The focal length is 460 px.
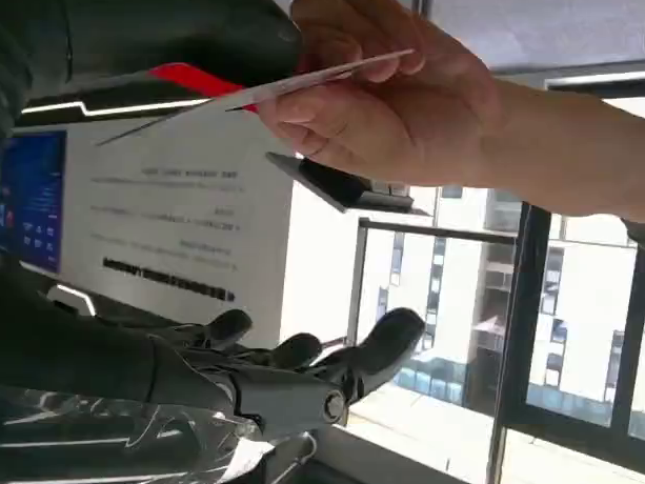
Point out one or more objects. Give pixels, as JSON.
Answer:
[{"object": "card", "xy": [275, 89]}]

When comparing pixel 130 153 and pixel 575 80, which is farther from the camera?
pixel 130 153

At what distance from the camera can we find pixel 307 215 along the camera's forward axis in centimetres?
325.6

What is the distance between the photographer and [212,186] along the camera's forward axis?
3454 mm

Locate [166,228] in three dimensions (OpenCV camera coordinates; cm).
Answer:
(-130.2, -11.0, 373.9)

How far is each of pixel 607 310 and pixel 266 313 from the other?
2244 mm

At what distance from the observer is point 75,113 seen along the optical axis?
441.6 centimetres

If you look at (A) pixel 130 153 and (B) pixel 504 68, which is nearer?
(B) pixel 504 68

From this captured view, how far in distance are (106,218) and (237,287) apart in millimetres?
1720

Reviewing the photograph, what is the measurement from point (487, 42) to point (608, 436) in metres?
2.55

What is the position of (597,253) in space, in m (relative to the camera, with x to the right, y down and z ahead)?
(1.797, 0.073, 3.052)

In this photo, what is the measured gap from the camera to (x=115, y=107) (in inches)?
161.62

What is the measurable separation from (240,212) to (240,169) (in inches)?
12.13

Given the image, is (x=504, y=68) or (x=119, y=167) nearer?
(x=504, y=68)

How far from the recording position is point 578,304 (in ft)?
10.19

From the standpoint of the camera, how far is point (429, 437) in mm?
3712

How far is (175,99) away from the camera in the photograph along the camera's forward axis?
370.0cm

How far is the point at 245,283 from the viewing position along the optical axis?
3.28 m
